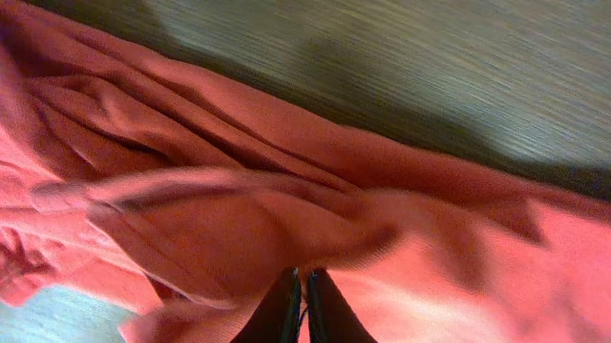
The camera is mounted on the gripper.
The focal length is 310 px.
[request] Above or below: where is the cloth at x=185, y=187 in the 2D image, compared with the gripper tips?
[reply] Above
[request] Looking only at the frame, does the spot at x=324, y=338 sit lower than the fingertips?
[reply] Yes
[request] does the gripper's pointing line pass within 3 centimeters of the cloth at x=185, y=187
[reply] No
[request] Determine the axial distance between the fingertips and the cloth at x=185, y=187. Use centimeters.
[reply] 4.3 centimeters
